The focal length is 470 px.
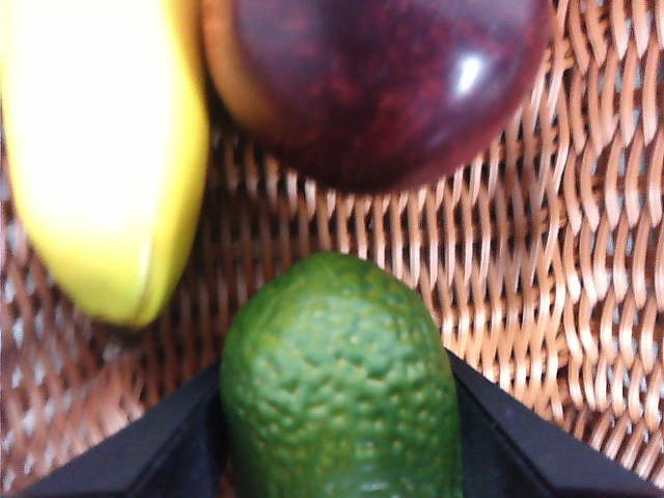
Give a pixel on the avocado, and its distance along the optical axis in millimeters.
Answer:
[341,385], 82 millimeters

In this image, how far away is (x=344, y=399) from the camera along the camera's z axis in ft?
0.27

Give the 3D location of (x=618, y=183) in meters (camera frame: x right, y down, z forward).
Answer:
(0.076, -0.018, 0.129)

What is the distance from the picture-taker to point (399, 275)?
13.9cm

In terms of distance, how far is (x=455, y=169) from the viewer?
96 mm

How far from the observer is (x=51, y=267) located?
0.321 ft

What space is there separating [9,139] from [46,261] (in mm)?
25

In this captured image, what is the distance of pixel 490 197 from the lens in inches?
5.45

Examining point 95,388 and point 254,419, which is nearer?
point 254,419

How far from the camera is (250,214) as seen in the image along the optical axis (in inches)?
5.21

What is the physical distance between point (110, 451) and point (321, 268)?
0.05 meters

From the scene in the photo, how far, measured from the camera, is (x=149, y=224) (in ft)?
0.32

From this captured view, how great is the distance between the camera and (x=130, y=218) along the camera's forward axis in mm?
96

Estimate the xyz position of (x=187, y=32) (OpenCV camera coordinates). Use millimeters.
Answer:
(-31, -44, 96)

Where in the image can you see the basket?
(540, 260)

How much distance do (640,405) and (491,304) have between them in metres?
0.05

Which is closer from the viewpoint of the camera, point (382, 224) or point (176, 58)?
point (176, 58)

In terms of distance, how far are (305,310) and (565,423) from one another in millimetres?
107
